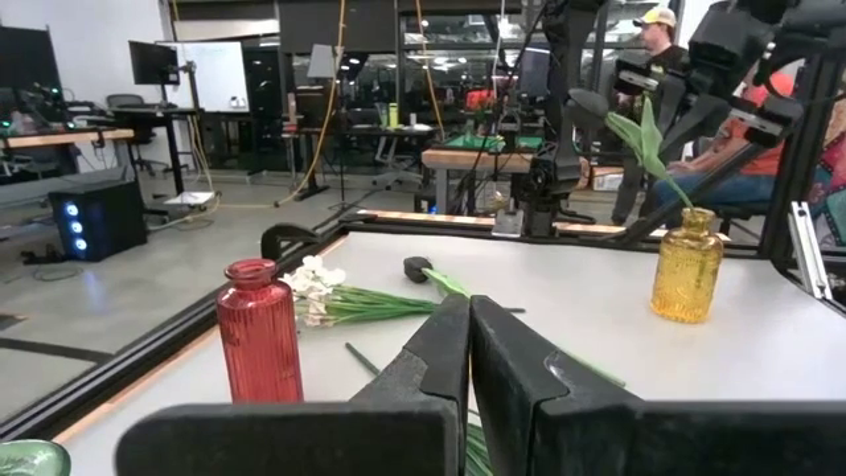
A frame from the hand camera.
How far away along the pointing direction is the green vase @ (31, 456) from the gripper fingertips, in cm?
1.0
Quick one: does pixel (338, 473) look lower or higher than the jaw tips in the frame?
lower
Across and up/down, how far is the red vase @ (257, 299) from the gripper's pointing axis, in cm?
left by 12.6, down by 7.9
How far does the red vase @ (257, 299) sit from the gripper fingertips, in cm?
21.9
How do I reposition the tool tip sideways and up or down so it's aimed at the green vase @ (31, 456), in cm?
left by 14.0, down by 5.8
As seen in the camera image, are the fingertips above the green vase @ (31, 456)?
yes
